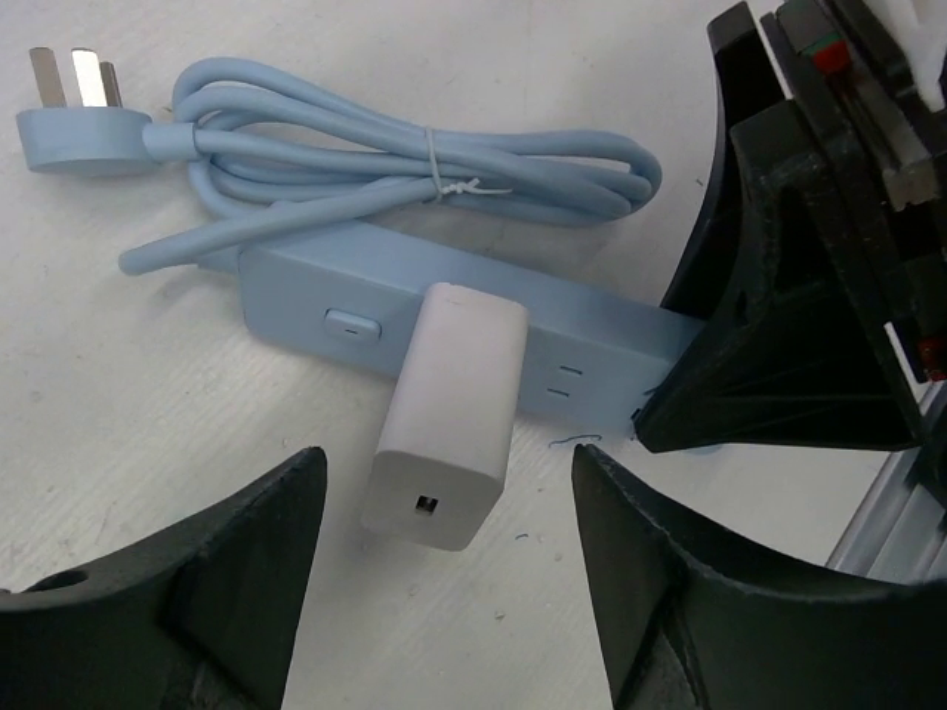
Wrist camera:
- fingertip distance (the white plug block at (438,472)): 10 mm
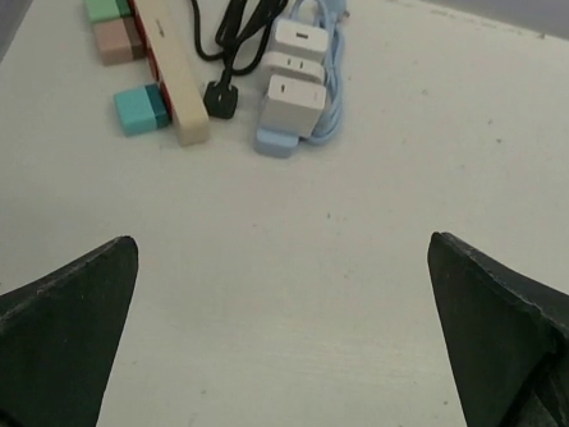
- fingertip distance (the black plug): 393 mm
